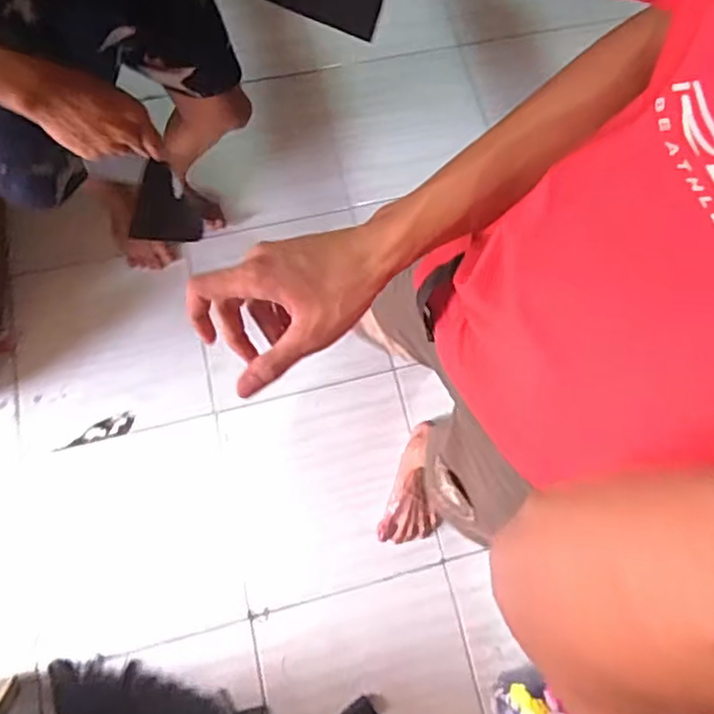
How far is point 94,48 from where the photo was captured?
2.693 feet

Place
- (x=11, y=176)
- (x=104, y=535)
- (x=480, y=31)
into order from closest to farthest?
(x=11, y=176) → (x=104, y=535) → (x=480, y=31)

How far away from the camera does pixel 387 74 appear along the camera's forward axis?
169.3cm

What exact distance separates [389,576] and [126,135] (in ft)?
3.776

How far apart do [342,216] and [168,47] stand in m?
0.798

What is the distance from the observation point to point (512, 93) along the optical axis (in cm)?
170.8

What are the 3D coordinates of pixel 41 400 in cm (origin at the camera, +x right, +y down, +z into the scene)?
(-69.4, 7.5, 151.0)

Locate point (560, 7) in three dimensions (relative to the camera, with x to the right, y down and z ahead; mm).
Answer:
(610, -1051, 1829)

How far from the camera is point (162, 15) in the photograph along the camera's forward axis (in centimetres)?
83.9

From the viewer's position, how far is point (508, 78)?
1712mm

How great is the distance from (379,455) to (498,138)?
3.817ft

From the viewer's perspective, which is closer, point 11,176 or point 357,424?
point 11,176

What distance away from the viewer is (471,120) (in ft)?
5.533

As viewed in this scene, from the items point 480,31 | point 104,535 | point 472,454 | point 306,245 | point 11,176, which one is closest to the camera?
point 306,245

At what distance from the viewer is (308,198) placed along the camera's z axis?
1632mm

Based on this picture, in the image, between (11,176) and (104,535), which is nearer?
(11,176)

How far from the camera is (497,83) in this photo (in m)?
1.706

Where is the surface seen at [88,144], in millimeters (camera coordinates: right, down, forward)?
(-263, -212, 622)

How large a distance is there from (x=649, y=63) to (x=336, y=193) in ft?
4.303

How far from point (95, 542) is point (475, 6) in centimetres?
164.8

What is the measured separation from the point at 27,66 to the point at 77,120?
6.3 centimetres

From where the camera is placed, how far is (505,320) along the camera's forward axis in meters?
0.446

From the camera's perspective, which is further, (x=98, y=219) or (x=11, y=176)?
(x=98, y=219)
